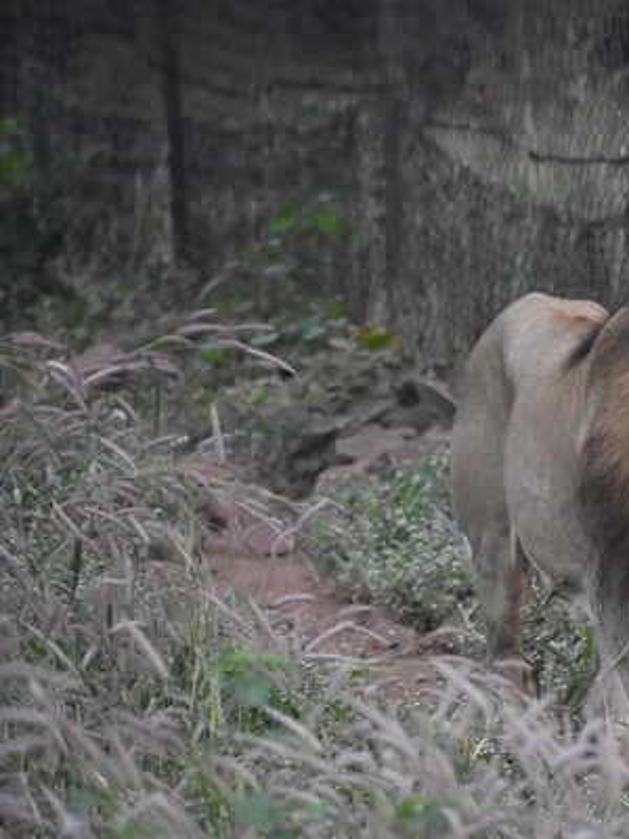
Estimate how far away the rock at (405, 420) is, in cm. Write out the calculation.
Endpoints: (384, 413), (437, 423)
True size ≈ 22.2 cm
Size in pixels = √((437 − 384)² + (423 − 413)²) = 54 px
Focal length ≈ 4300 px
Distance from the camera = focal length × true size / size in pixels = 4300 × 22.2 / 54 = 1767.8 cm
